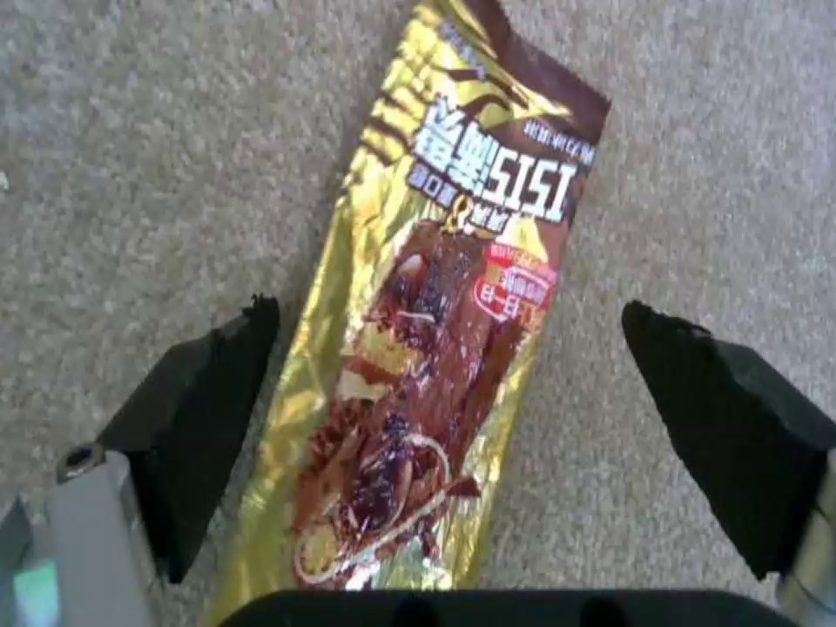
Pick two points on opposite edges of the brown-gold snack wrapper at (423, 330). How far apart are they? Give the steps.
Real size ≈ 7.1 cm
Endpoints: (308, 297), (532, 362)
Size in pixels = sqrt((532 - 308)^2 + (362 - 297)^2) = 233 px
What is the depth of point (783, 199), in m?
0.201
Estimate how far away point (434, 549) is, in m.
0.121
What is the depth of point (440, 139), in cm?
13.1
